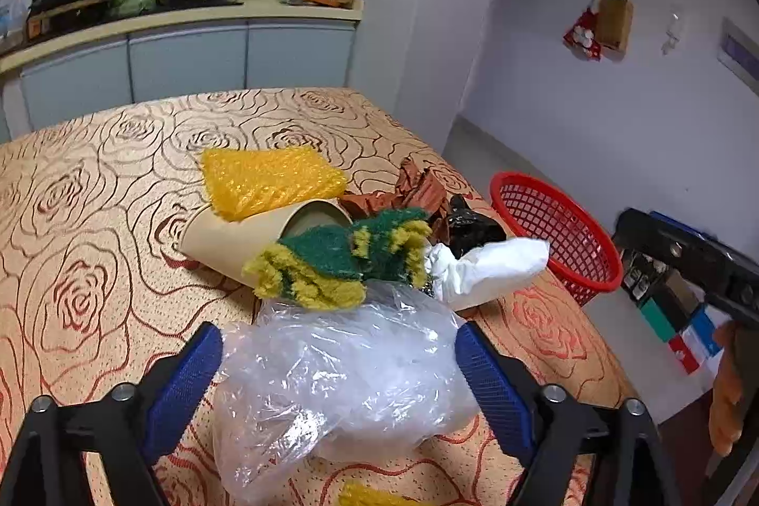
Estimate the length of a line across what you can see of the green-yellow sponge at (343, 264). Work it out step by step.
Real span ≈ 6.5 cm
Endpoints: (256, 285), (429, 244)
Apparent span = √((429 - 256)² + (285 - 244)²) = 178 px
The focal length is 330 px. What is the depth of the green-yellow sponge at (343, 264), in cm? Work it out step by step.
Depth = focal length · real span / apparent span = 330 · 6.5 / 178 = 12.1 cm
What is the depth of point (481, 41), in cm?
187.0
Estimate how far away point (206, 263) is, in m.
0.172
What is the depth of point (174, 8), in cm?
71.3
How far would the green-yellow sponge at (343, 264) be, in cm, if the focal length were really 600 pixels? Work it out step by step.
Depth = focal length · real span / apparent span = 600 · 6.5 / 178 = 21.9 cm
